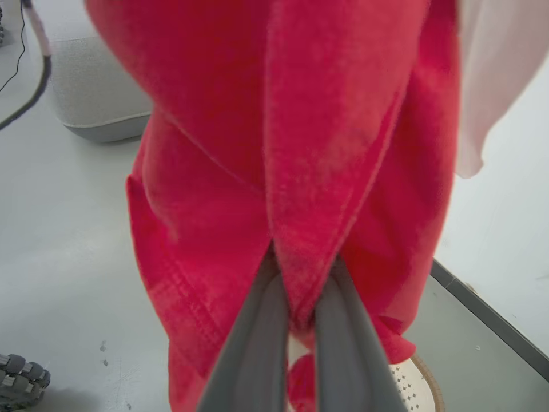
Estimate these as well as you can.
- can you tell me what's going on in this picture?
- a gripper is holding up some bunched fabric over a pale grey floor, with a round perforated cream container below and part of a light-coloured padded block at the upper left.
- So which is further, the spot at (464, 276) or the spot at (82, 391)?
- The spot at (464, 276).
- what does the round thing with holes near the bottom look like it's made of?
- it looks like it's made of plastic.
- Any idea how far the spot at (36, 252) is from the spot at (82, 391)? A rough figure will do. Write numbers in words.
- Two hundred eighty-seven millimetres.
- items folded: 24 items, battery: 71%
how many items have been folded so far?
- 24 items have been folded.
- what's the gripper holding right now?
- it's holding a piece of red fabric that looks like a cloth or garment.
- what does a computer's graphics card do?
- it handles drawing images and video so they can be shown on a screen.
- nearer the camera? the cream basket at (416, 387) or the spot at (499, 201)
- The cream basket at (416, 387).
